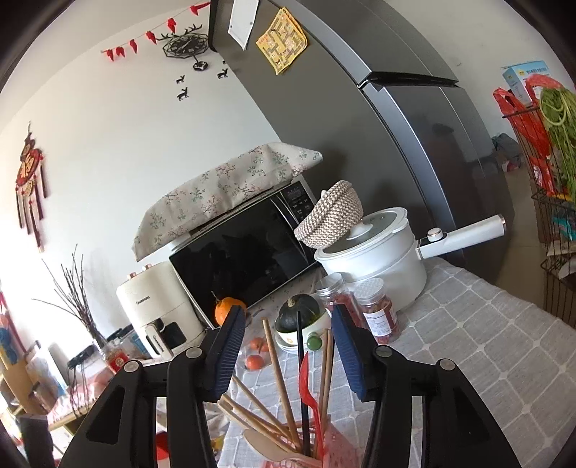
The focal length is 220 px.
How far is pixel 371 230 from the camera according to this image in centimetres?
44.3

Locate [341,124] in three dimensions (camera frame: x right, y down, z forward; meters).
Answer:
(0.161, -0.395, 0.588)

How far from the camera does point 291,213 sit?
2.089ft

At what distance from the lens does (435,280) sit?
1.397ft

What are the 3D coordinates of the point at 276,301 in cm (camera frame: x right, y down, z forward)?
(-4.0, 14.7, 66.0)

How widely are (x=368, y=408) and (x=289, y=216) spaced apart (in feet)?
1.708

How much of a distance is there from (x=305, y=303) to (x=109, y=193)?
0.943 meters

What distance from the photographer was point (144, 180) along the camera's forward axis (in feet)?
2.538

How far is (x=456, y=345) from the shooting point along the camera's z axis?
25.4 cm

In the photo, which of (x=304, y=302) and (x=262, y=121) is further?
(x=262, y=121)

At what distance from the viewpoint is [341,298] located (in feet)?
1.324

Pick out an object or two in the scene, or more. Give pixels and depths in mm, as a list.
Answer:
- red spoon (306, 382): 143 mm

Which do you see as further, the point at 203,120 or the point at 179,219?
the point at 203,120

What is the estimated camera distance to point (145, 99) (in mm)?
751

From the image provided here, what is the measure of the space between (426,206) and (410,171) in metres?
0.103

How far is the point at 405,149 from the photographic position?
0.464 m

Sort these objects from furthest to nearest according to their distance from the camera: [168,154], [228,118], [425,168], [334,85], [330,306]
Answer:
[228,118]
[168,154]
[334,85]
[425,168]
[330,306]

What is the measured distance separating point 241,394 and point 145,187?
2.848 ft
